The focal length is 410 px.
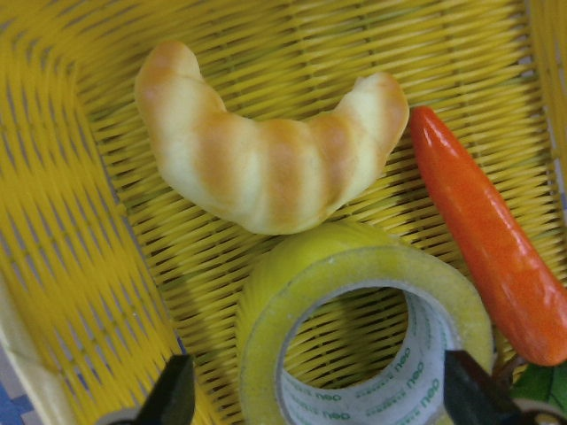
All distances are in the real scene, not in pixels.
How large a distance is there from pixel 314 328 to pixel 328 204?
80mm

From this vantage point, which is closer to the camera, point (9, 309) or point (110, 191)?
point (9, 309)

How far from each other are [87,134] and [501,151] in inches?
8.00

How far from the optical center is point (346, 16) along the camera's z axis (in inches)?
7.47

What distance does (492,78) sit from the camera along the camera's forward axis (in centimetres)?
20.3

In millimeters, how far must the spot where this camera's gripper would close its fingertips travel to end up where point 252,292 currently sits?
44

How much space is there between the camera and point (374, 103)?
0.174 meters

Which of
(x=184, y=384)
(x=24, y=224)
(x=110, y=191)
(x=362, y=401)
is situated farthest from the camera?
(x=362, y=401)

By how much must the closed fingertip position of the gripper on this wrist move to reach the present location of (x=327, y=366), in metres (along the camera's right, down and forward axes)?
(0.010, 0.026, 0.065)

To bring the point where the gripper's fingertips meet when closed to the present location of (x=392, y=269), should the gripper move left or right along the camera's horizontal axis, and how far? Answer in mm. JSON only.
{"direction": "right", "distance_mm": 31}

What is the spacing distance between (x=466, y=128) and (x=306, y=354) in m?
0.144

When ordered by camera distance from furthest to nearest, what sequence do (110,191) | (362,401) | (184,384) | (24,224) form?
(362,401), (110,191), (24,224), (184,384)

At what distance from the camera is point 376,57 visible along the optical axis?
0.639 feet

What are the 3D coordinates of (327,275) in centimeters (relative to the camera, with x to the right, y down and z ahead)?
(1.5, 2.6, 16.1)

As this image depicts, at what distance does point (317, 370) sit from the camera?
0.224 metres

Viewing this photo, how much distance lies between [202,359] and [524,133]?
20.5cm

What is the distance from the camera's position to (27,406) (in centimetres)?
21.0

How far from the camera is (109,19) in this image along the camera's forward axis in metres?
0.173

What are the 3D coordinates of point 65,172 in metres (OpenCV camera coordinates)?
(-0.096, -0.016, 0.176)

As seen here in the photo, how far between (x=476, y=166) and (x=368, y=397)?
0.425ft

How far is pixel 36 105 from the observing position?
16.8 centimetres

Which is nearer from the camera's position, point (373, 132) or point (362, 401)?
point (373, 132)

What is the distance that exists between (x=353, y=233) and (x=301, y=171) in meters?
0.041

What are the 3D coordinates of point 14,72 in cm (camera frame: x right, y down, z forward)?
(-10.8, -5.5, 16.1)

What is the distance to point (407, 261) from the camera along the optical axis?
165 mm

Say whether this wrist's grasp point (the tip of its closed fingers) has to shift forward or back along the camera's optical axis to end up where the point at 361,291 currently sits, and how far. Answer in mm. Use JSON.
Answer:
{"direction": "forward", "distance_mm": 58}

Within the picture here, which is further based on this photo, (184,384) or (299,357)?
(299,357)
